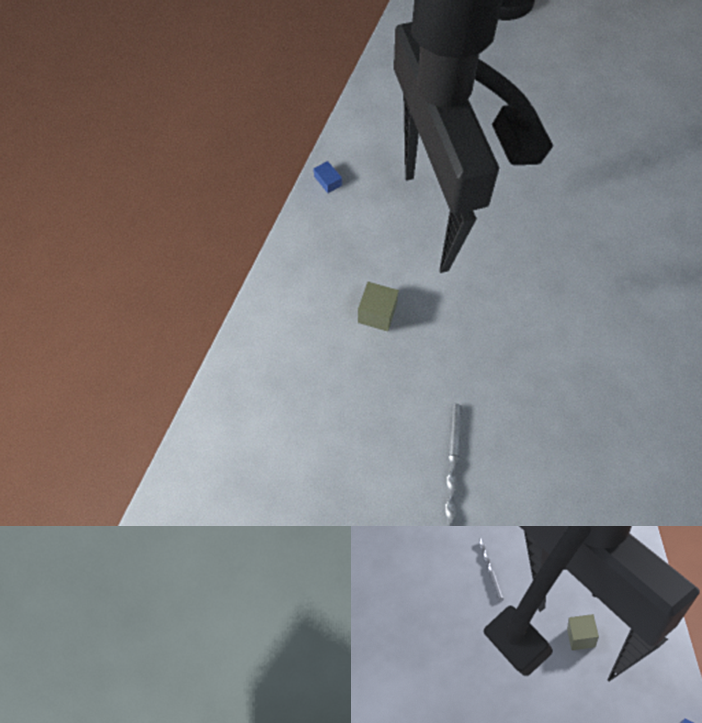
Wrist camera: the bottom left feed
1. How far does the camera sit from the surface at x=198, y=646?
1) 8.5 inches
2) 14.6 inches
1
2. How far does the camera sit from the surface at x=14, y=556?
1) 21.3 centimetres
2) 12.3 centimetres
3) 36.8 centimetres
1
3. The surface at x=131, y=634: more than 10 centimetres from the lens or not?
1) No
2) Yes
2
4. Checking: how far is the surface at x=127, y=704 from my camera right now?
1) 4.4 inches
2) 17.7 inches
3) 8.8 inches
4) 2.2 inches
3
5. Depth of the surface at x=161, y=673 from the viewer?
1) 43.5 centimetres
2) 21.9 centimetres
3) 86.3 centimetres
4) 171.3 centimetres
2
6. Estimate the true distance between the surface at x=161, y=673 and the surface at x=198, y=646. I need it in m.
0.018 metres
